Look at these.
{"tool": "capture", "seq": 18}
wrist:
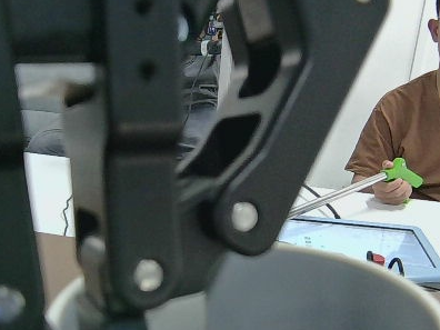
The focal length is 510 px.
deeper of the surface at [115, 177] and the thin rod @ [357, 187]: thin rod @ [357, 187]
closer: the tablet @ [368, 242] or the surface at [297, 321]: surface at [297, 321]
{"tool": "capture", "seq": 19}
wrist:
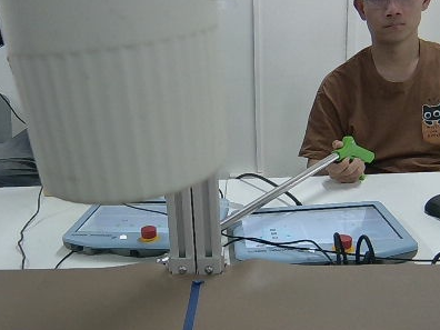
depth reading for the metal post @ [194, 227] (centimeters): 60.5
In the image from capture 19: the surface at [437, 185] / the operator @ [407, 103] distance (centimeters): 35.2
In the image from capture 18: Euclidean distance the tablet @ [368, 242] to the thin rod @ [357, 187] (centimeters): 21.2
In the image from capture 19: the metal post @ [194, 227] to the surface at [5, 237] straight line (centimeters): 60.2
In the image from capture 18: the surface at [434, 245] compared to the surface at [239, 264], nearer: surface at [239, 264]
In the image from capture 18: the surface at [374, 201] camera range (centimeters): 126.9
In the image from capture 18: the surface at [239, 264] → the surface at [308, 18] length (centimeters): 7.8
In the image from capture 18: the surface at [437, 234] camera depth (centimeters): 110.1
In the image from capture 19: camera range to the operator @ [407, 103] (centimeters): 148.6
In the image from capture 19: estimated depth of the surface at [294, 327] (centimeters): 51.7
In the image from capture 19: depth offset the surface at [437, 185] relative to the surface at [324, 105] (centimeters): -33.9
